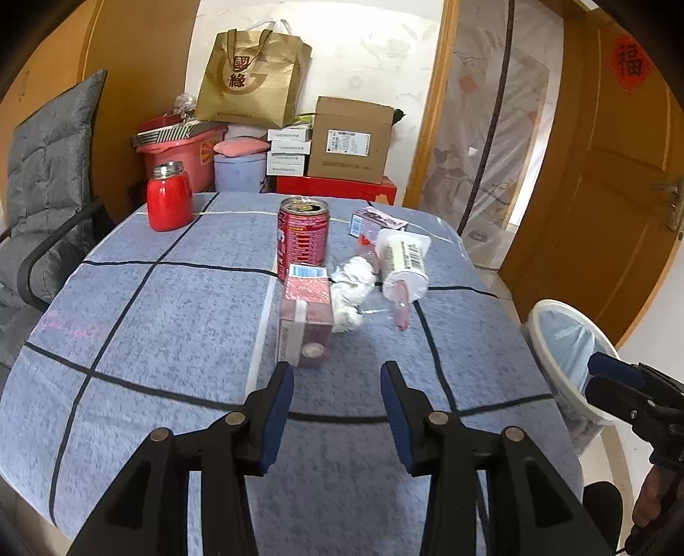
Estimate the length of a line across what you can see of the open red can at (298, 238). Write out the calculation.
Real span: about 4.8 cm
Edges: (277, 238), (327, 238)
Apparent span = 327 - 277 = 50 px
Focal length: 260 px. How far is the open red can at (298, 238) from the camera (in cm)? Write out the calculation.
Distance from the camera = focal length * real span / apparent span = 260 * 4.8 / 50 = 25.0 cm
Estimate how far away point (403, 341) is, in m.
0.236
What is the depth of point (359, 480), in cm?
13.5
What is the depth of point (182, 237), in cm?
32.6
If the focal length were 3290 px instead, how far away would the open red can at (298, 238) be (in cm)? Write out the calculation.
Distance from the camera = focal length * real span / apparent span = 3290 * 4.8 / 50 = 315.8 cm
